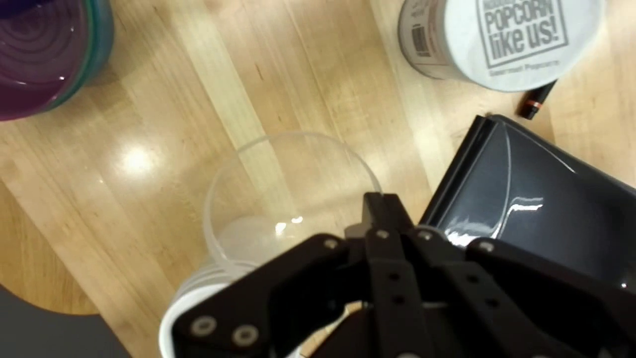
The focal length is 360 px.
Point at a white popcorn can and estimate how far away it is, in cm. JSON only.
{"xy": [521, 35], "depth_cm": 18.2}
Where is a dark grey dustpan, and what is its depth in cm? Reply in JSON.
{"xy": [536, 209], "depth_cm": 30.4}
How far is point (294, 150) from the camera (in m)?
0.288
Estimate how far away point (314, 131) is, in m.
0.284
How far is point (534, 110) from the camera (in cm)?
27.5
